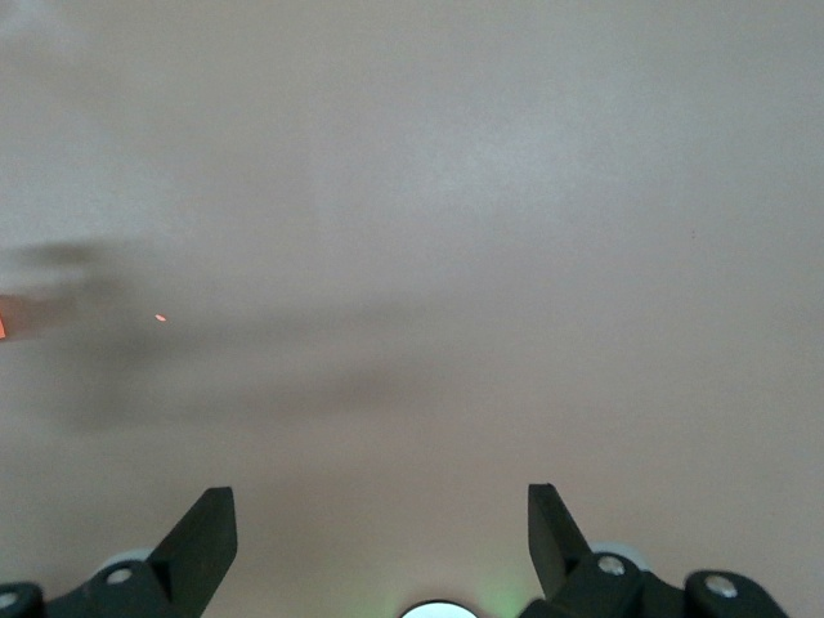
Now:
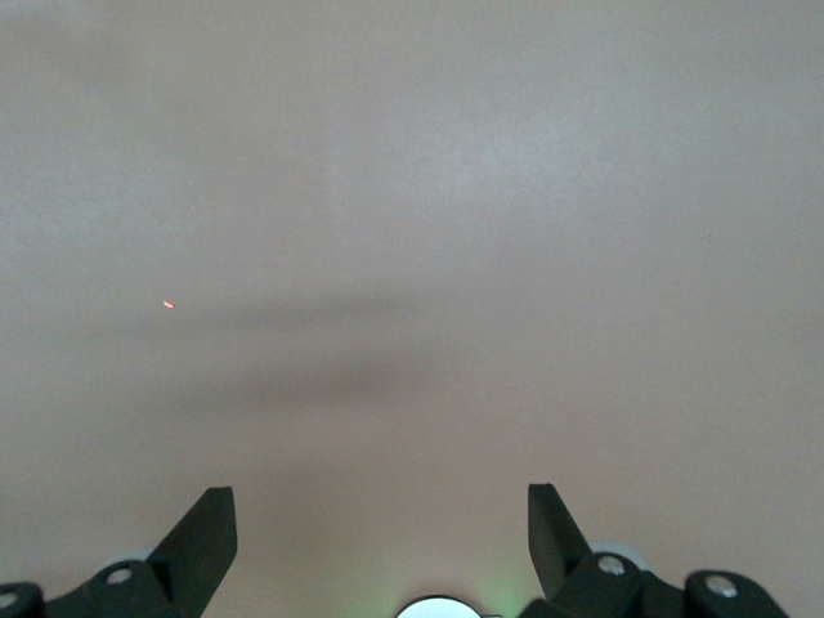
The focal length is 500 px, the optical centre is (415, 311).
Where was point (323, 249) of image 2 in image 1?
[311, 258]
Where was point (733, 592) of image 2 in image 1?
on the gripper
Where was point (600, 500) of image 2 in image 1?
[596, 499]
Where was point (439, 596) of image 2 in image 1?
[440, 601]
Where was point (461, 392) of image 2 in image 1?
[453, 395]
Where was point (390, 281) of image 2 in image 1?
[378, 287]
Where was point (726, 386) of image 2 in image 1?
[717, 382]
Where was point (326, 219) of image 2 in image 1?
[313, 228]
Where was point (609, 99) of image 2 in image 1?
[588, 101]
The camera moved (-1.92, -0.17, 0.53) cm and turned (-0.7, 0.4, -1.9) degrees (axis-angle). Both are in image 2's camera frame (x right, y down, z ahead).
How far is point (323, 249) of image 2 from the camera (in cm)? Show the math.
Same point in image 1: (311, 258)
Lens distortion: small
With the camera's turn undone = (311, 258) rotated by (0.7, -0.4, 1.9) degrees = (309, 248)
Shift in x = 309 - 323 = -14 px
Pixels from centre = 309 - 415 = -106 px
Depth = (focal length * move right - pixels from centre * move ahead) / shift = (500 * (-1.92) - (-106) * 0.53) / (-14) = (-960 - (-56.18)) / (-14) = -903.82 / (-14) = 64.6 cm
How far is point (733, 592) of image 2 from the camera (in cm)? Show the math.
Same point in image 1: it moves with the camera, so can't triangulate
Depth by eye: about 9.2 cm
